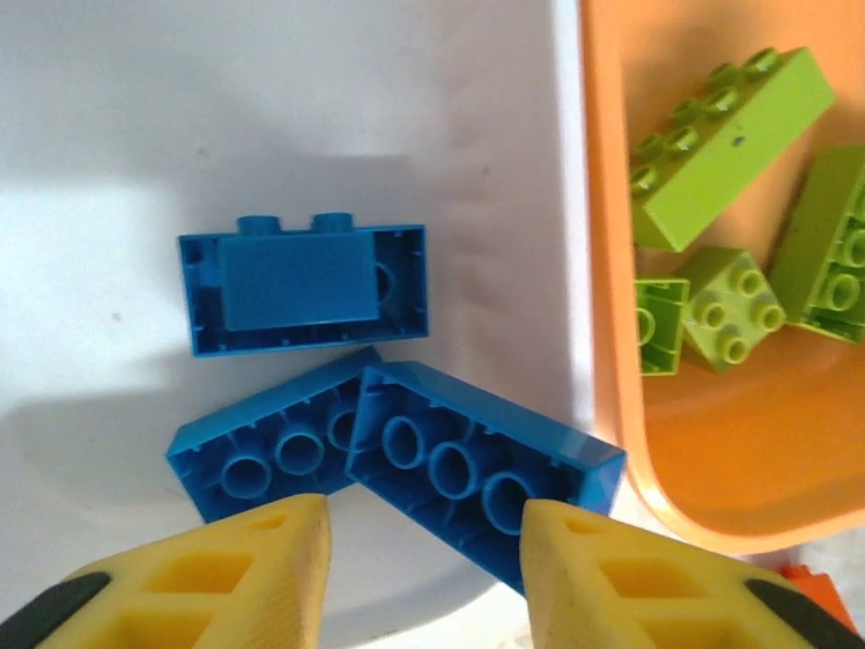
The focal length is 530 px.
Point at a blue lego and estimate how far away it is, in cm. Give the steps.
Location: (457, 456)
Opposite edges: (445, 539), (504, 400)
Span in the image = √((504 − 445)² + (539 − 400)²) = 151 px
Real span ≈ 3.4 cm
Depth = focal length × real span / span in the image = 530 × 3.4 / 151 = 11.9 cm
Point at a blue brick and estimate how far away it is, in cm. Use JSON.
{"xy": [277, 445], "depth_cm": 14.6}
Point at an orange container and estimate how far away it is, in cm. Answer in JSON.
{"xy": [746, 460], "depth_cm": 17.4}
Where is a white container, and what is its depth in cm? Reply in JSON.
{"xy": [160, 121], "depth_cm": 14.4}
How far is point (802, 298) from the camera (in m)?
0.181
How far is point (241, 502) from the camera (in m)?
0.151
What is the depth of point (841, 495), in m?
0.155
